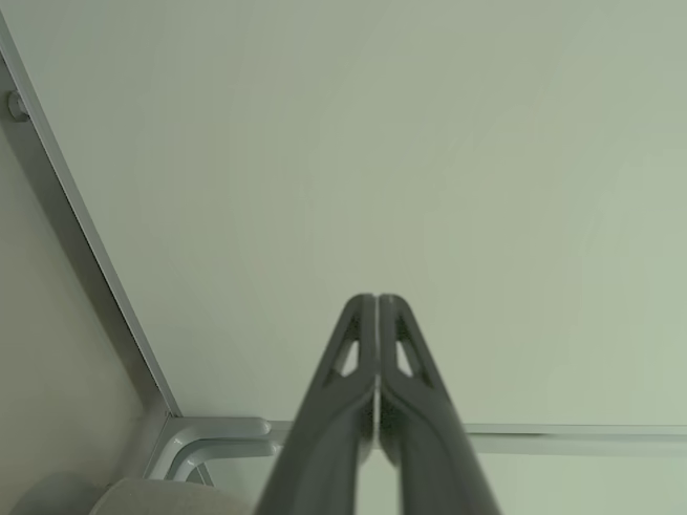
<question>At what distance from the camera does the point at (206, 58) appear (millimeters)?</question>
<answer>about 549 millimeters</answer>
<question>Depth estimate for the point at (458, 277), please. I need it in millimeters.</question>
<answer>about 674 millimeters</answer>
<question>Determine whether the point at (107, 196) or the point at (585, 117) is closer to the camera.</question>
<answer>the point at (585, 117)</answer>
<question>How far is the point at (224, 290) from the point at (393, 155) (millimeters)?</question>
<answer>about 310 millimeters</answer>
